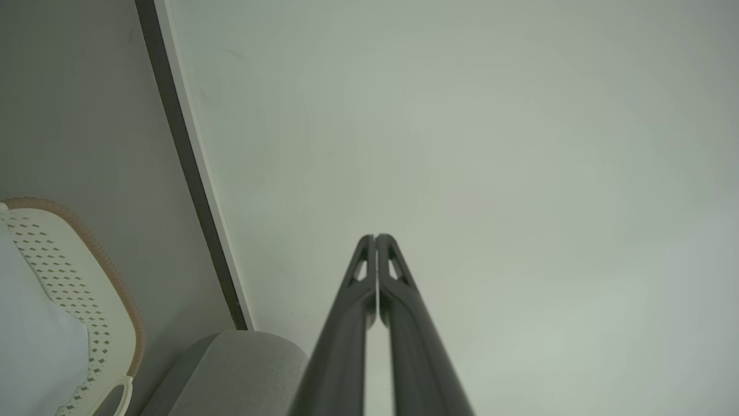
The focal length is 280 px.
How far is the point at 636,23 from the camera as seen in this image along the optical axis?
49.5cm

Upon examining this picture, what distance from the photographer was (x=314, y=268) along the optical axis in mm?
829

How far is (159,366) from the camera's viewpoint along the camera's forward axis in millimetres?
628

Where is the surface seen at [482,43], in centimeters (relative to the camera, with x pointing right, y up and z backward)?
(21.7, 34.7, -53.6)

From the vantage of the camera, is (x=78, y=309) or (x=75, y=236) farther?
(x=78, y=309)

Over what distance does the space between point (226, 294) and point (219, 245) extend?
0.194 metres

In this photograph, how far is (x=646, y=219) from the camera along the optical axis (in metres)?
0.684

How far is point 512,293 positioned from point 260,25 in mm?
927

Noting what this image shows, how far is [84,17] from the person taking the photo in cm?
42.6

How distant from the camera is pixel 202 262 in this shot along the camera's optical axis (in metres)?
0.782

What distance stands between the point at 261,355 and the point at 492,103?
760 mm

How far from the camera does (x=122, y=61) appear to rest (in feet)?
1.661

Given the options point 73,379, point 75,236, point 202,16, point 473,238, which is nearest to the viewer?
point 75,236

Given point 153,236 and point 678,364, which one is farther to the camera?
point 678,364

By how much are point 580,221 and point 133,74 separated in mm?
1062

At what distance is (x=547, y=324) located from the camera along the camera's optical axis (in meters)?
0.891

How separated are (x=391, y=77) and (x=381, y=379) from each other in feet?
3.279

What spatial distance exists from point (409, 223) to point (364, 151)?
0.223 meters

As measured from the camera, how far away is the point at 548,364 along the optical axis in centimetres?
99.1

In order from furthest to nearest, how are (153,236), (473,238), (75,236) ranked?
(473,238), (153,236), (75,236)

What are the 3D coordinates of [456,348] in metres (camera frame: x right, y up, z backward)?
(0.298, -0.439, -0.969)

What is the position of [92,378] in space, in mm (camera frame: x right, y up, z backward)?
(-399, -224, -375)

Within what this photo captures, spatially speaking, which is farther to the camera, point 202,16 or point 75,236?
point 202,16
